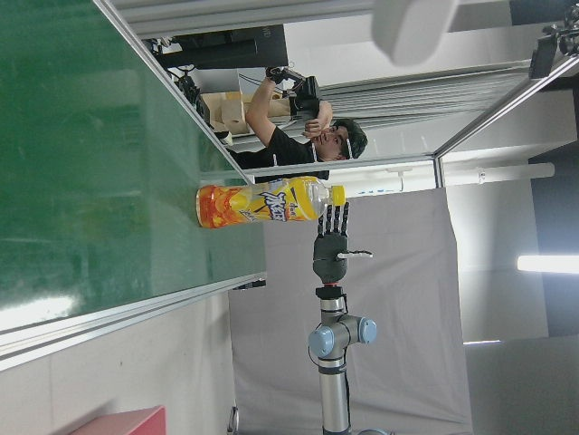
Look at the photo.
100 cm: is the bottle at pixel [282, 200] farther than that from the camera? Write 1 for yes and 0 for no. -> 0
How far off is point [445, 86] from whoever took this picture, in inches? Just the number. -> 105.8
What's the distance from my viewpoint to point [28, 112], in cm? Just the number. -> 24.6
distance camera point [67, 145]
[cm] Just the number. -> 28.3
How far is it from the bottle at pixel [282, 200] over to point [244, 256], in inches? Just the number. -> 16.6
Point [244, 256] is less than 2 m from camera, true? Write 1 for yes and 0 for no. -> 1
